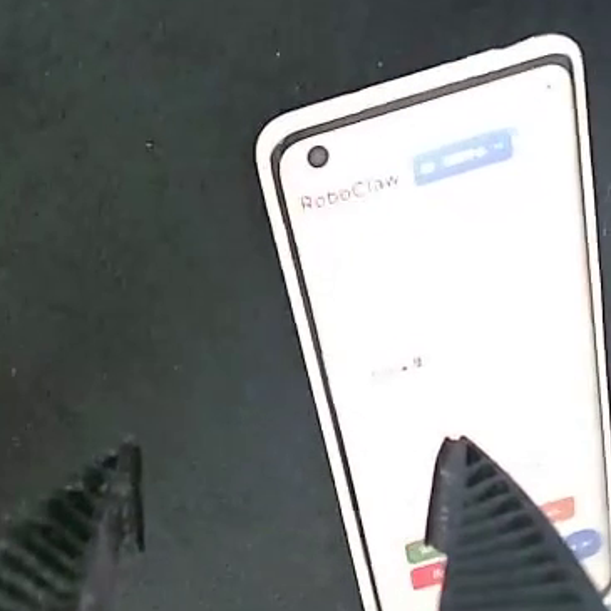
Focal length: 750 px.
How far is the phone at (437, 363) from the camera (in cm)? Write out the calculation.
Real size ≈ 7.5 cm
Opposite edges: (306, 373), (605, 352)
Apparent size = √((605 - 306)² + (373 - 352)²) = 300 px
Distance from the camera = focal length × real size / apparent size = 750 × 7.5 / 300 = 18.8 cm
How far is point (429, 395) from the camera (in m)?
0.193
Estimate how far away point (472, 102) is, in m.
0.166
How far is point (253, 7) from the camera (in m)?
0.158
